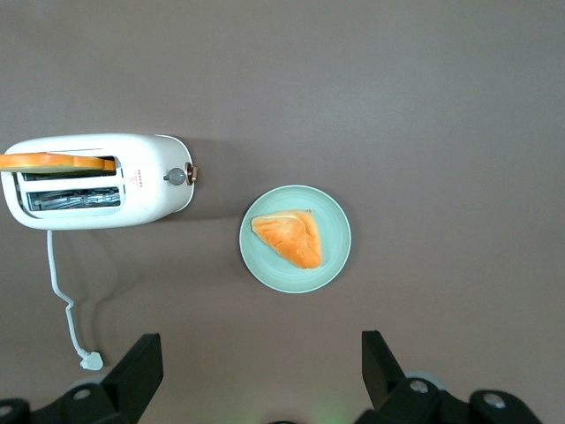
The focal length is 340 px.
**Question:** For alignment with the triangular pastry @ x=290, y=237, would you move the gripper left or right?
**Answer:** right

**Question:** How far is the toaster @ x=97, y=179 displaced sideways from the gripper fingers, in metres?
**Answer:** left: 0.25 m

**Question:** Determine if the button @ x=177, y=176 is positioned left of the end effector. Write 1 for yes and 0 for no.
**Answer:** 1

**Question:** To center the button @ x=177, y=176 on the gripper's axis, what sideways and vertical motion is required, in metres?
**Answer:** left: 0.14 m, then up: 0.06 m

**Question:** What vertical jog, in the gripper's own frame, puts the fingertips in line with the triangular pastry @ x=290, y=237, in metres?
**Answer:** down: 0.04 m

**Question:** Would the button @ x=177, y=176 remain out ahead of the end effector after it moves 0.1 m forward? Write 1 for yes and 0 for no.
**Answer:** 1

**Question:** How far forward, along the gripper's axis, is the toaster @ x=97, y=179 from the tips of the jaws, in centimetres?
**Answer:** 31 cm

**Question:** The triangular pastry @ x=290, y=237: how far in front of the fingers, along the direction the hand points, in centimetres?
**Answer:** 43 cm

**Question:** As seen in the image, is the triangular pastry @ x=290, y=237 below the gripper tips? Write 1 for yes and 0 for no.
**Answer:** 0

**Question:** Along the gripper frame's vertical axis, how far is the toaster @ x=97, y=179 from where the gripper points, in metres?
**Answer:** up: 0.06 m

